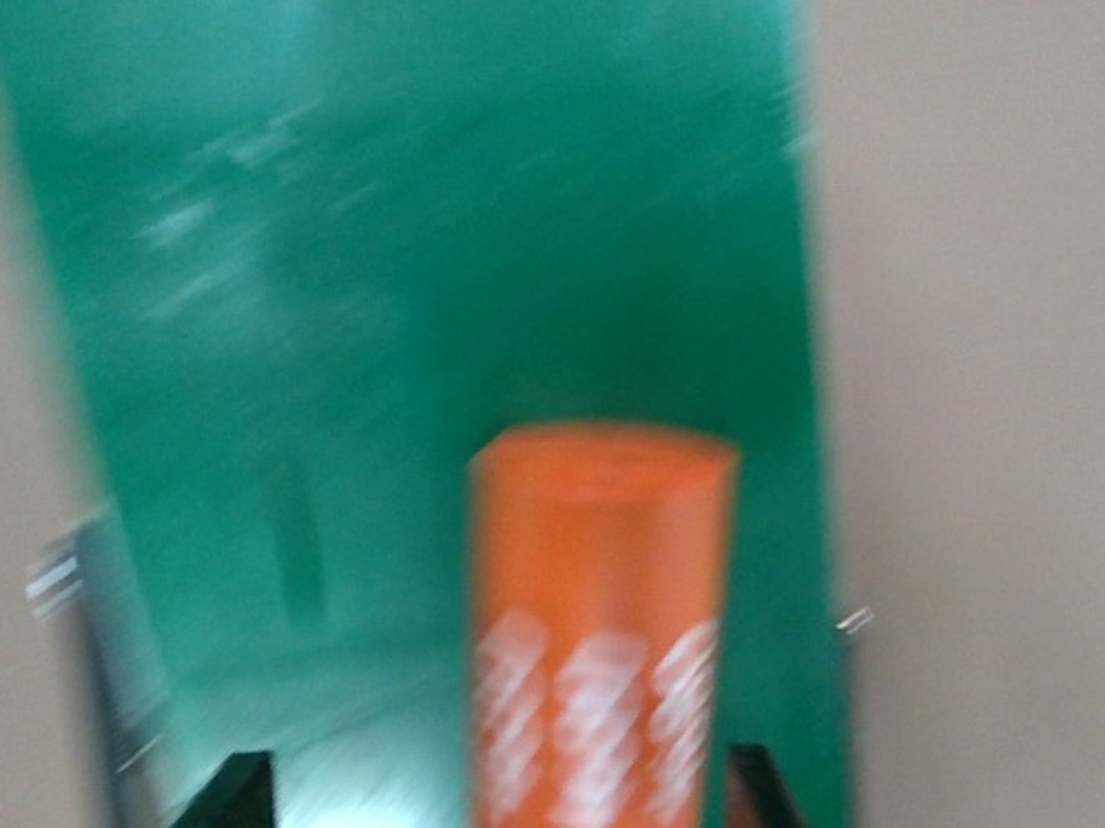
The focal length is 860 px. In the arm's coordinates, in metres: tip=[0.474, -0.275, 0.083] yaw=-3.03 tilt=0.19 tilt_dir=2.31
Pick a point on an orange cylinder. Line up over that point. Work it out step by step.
Orange cylinder: at (596, 667)
Going straight down, the gripper lands at: (504, 777)
Gap right in the picture ≈ 0.016 m
Gap up in the picture ≈ 0.027 m
Picture right, in the arm's axes = (cos(yaw), sin(yaw)) = (cos(-3.03), sin(-3.03)) = (-0.994, -0.111)
Picture up, in the arm's axes = (-sin(yaw), cos(yaw)) = (0.111, -0.994)
Move = gap right × picture right + gap up × picture up = 0.016 × (-0.994, -0.111) + 0.027 × (0.111, -0.994) = (-0.013, -0.029) m
Target = tip + move = (0.474, -0.275) + (-0.013, -0.029) = (0.461, -0.304) m
Length of the move = √((-0.013)² + (-0.029)²) = 0.032 m
Lined up before moving (within 0.02 m)? 0.032 ≥ 0.02, so no
